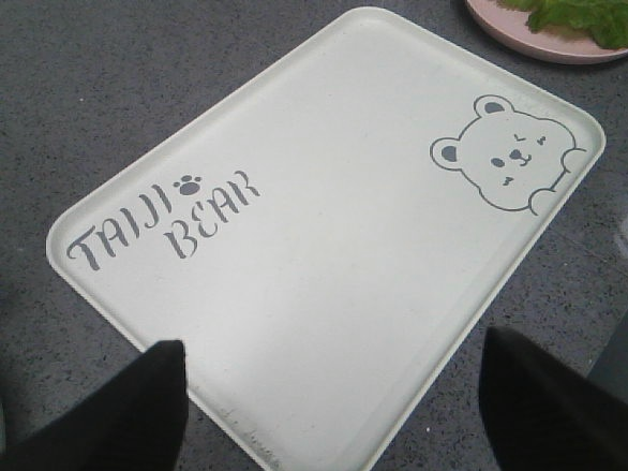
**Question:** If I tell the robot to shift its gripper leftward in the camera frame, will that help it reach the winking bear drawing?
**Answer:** no

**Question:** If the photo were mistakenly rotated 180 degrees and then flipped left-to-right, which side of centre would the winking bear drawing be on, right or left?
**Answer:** right

